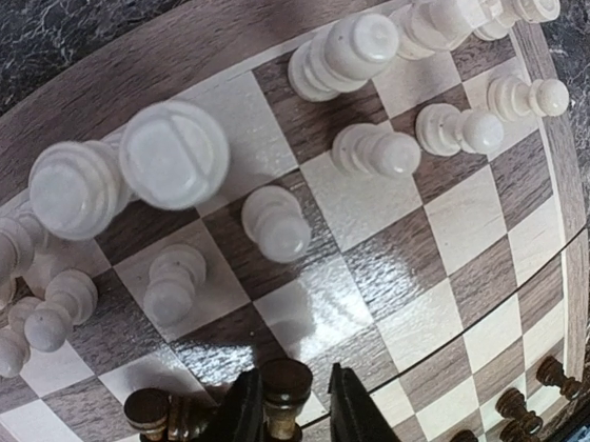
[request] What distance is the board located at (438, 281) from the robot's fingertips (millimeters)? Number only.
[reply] 60
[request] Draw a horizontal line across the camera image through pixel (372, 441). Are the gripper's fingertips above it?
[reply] yes
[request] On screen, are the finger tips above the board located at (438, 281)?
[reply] no
